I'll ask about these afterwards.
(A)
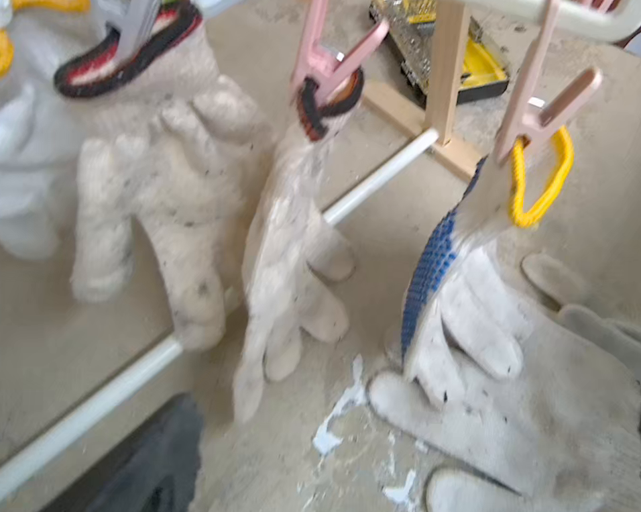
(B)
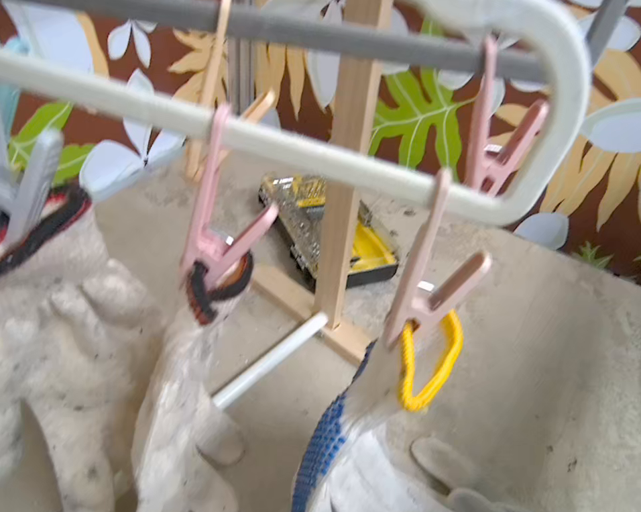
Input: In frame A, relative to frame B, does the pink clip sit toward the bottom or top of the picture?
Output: Top
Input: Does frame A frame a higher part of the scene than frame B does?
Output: No
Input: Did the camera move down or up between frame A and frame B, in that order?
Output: Up
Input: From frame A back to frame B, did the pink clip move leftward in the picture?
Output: Yes
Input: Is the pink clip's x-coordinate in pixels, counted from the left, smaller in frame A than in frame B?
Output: No
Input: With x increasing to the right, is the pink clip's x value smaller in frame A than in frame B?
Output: No
